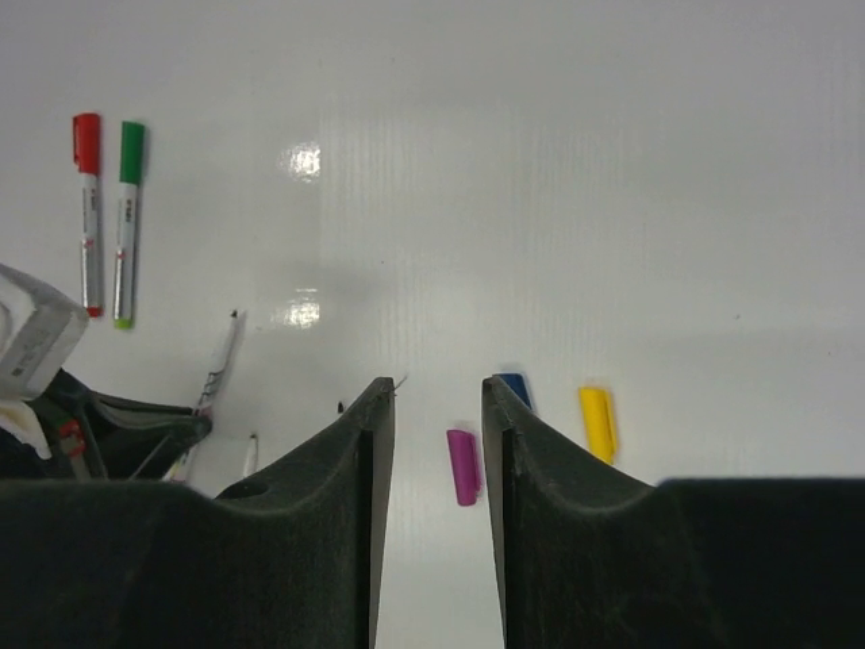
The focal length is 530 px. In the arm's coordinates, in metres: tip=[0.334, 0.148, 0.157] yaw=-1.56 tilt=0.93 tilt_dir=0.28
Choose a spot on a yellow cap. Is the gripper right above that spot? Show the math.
Yellow cap: pixel (596, 402)
Going straight down, the gripper lands at: (530, 359)
Error right in the image ≈ 0.035 m
Error up in the image ≈ -0.020 m
Image right, in the arm's axes = (cos(yaw), sin(yaw)) = (cos(-1.56), sin(-1.56)) = (0.011, -1.000)
Image up, in the arm's axes = (-sin(yaw), cos(yaw)) = (1.000, 0.011)
Move = error right · image right + error up · image up = 0.035 · (0.011, -1.000) + (-0.020) · (1.000, 0.011) = (-0.020, -0.035) m
New position = tip + move = (0.334, 0.148) + (-0.020, -0.035) = (0.314, 0.113) m
Length of the move = √((-0.020)² + (-0.035)²) = 0.040 m
Lined up (within 0.02 m)? 0.040 ≥ 0.02, so no
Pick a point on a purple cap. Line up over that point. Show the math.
Purple cap: pixel (461, 442)
Going straight down, the gripper lands at: (530, 359)
Error right in the image ≈ -0.036 m
Error up in the image ≈ -0.046 m
Image right, in the arm's axes = (cos(yaw), sin(yaw)) = (cos(-1.56), sin(-1.56)) = (0.011, -1.000)
Image up, in the arm's axes = (-sin(yaw), cos(yaw)) = (1.000, 0.011)
Move = error right · image right + error up · image up = -0.036 · (0.011, -1.000) + (-0.046) · (1.000, 0.011) = (-0.046, 0.035) m
New position = tip + move = (0.334, 0.148) + (-0.046, 0.035) = (0.288, 0.183) m
Length of the move = √((-0.046)² + 0.035²) = 0.058 m
Lined up before moving (within 0.02 m)? 0.058 ≥ 0.02, so no
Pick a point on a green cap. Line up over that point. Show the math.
Green cap: pixel (133, 131)
Going straight down, the gripper lands at: (530, 359)
Error right in the image ≈ -0.261 m
Error up in the image ≈ 0.149 m
Image right, in the arm's axes = (cos(yaw), sin(yaw)) = (cos(-1.56), sin(-1.56)) = (0.011, -1.000)
Image up, in the arm's axes = (-sin(yaw), cos(yaw)) = (1.000, 0.011)
Move = error right · image right + error up · image up = -0.261 · (0.011, -1.000) + 0.149 · (1.000, 0.011) = (0.146, 0.263) m
New position = tip + move = (0.334, 0.148) + (0.146, 0.263) = (0.480, 0.411) m
Length of the move = √(0.146² + 0.263²) = 0.301 m
Lined up before moving (within 0.02 m)? 0.301 ≥ 0.02, so no
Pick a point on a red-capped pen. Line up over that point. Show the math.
Red-capped pen: pixel (85, 125)
Going straight down, the gripper lands at: (530, 359)
Error right in the image ≈ -0.301 m
Error up in the image ≈ 0.158 m
Image right, in the arm's axes = (cos(yaw), sin(yaw)) = (cos(-1.56), sin(-1.56)) = (0.011, -1.000)
Image up, in the arm's axes = (-sin(yaw), cos(yaw)) = (1.000, 0.011)
Move = error right · image right + error up · image up = -0.301 · (0.011, -1.000) + 0.158 · (1.000, 0.011) = (0.155, 0.303) m
New position = tip + move = (0.334, 0.148) + (0.155, 0.303) = (0.489, 0.451) m
Length of the move = √(0.155² + 0.303²) = 0.340 m
Lined up before moving (within 0.02 m)? 0.340 ≥ 0.02, so no
